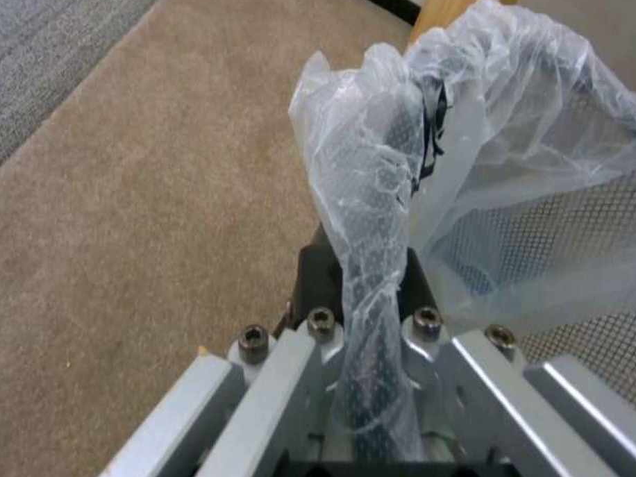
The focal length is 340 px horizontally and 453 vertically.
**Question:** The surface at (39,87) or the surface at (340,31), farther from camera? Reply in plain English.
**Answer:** Ranking the surface at (39,87) and the surface at (340,31) by depth, the farther comes out as the surface at (340,31).

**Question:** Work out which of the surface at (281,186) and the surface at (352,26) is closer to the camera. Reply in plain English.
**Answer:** Of the two, the surface at (281,186) and the surface at (352,26), the one nearest the camera is the surface at (281,186).

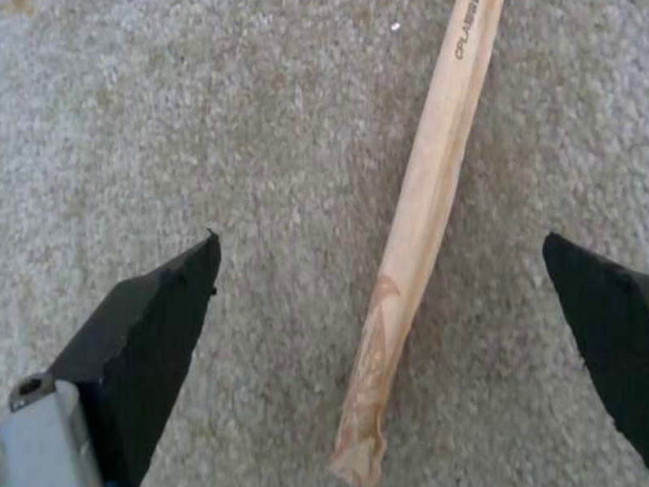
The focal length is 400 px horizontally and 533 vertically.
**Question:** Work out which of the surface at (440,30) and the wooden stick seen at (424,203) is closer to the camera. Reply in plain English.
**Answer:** Of the two, the surface at (440,30) and the wooden stick seen at (424,203), the one nearest the camera is the wooden stick seen at (424,203).

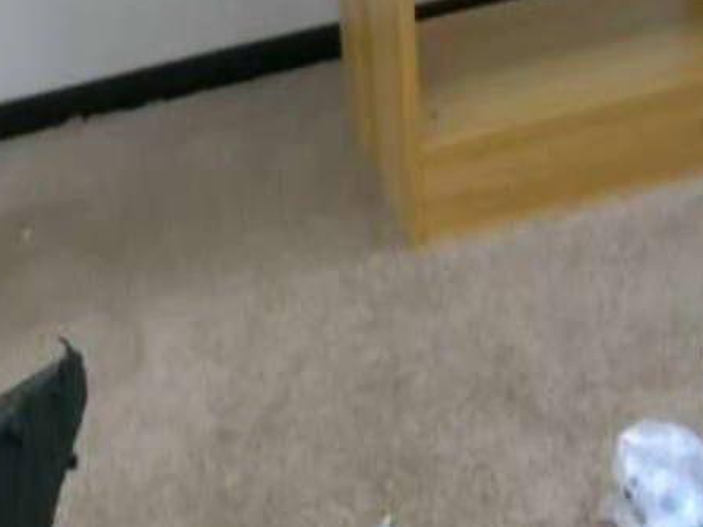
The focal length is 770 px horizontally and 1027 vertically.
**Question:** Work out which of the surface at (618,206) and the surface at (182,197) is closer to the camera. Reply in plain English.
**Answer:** Of the two, the surface at (618,206) and the surface at (182,197), the one nearest the camera is the surface at (618,206).

